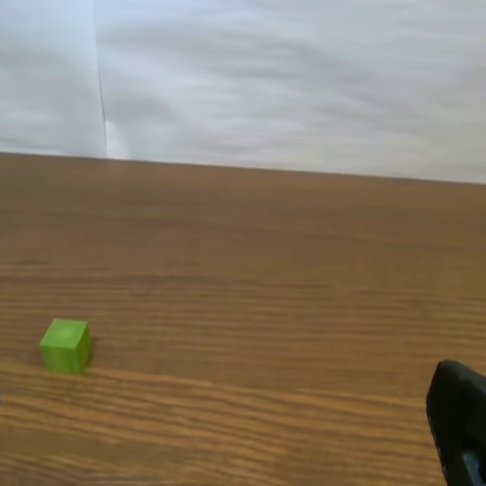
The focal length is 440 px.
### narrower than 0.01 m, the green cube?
no

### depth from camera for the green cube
0.308 m

